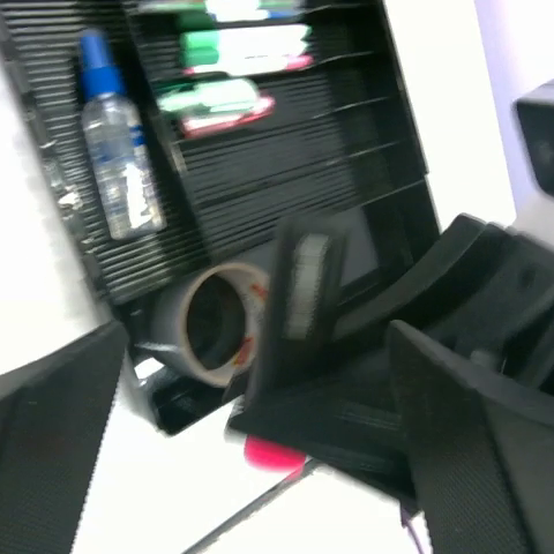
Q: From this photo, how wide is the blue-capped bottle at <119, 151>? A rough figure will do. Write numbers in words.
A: four centimetres
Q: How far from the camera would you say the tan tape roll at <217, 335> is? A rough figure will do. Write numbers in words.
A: thirty-five centimetres
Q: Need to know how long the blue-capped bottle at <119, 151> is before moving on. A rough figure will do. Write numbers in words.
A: thirteen centimetres
